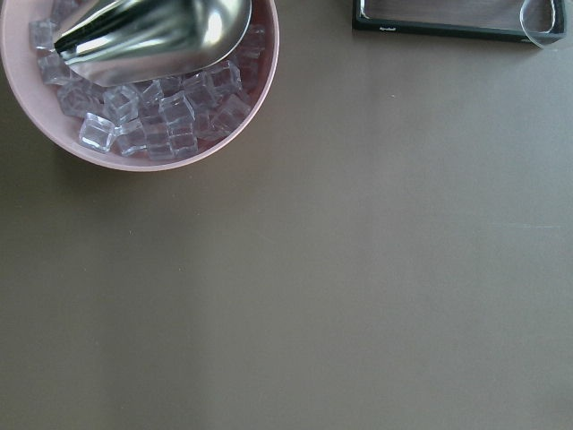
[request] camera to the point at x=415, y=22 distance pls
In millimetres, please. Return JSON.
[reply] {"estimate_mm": 398}
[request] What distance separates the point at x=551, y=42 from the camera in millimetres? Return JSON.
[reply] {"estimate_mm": 411}
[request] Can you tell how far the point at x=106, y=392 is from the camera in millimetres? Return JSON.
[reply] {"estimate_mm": 385}
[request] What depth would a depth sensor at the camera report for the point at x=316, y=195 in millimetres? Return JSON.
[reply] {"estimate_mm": 400}
